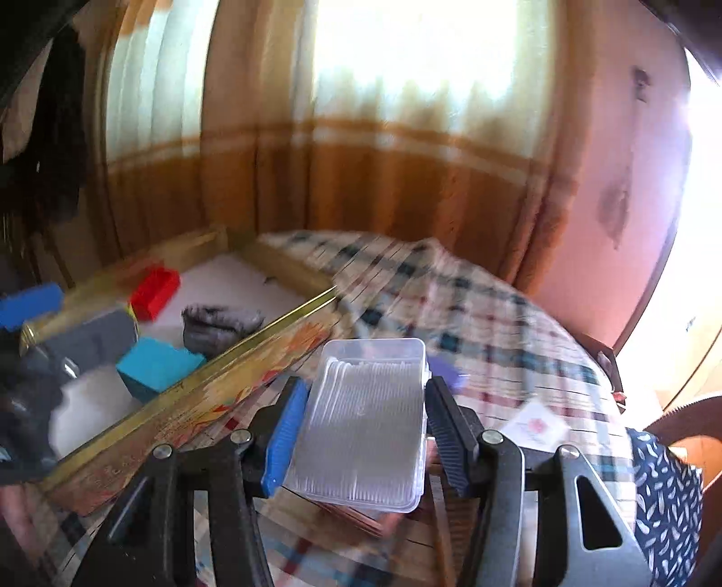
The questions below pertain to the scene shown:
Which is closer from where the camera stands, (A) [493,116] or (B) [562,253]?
(A) [493,116]

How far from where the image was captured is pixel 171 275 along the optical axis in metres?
0.24

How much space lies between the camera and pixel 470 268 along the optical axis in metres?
0.37

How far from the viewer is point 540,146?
404 millimetres

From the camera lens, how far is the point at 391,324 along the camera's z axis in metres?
0.27

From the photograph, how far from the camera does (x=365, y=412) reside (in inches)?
4.38

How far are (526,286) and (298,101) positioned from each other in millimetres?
691

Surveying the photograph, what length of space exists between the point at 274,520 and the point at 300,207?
0.68 meters

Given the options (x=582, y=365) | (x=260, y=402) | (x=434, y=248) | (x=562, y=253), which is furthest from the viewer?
(x=562, y=253)

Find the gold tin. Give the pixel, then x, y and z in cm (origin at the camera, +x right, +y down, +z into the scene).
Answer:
[189, 397], at (-10.1, 5.0, 13.2)

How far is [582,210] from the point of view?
1.766 ft

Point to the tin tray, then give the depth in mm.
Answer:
[252, 361], 171 mm

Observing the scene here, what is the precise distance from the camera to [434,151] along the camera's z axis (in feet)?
1.68

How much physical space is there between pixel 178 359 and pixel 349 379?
118mm

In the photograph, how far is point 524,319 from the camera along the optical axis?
11.05 inches

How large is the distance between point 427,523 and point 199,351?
187 millimetres

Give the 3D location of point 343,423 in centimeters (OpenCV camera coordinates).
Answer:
(-0.9, 4.7, 10.9)

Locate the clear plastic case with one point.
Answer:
[367, 419]

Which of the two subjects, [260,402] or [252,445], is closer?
[252,445]

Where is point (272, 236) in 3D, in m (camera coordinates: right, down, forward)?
(-0.138, -0.113, 0.393)
